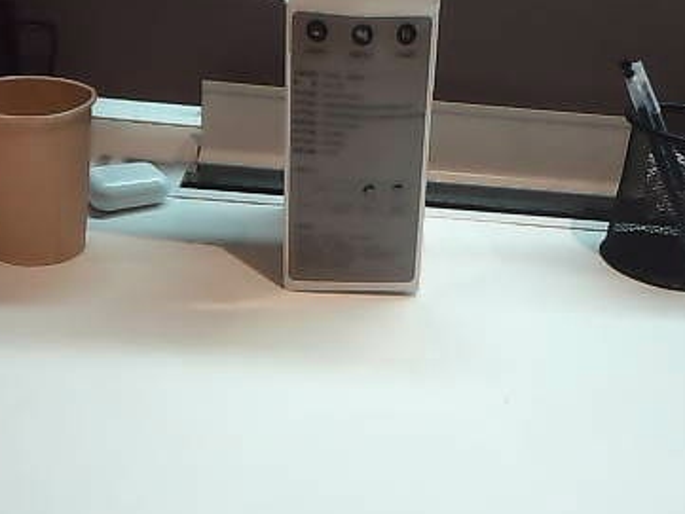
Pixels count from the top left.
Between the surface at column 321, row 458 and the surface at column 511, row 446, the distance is 8.7 centimetres.
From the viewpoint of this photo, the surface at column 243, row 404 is 40.6 centimetres away.
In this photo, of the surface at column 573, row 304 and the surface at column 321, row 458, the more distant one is the surface at column 573, row 304.
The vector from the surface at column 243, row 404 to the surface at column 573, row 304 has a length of 22.0 centimetres.
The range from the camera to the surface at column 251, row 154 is 70.2 centimetres.
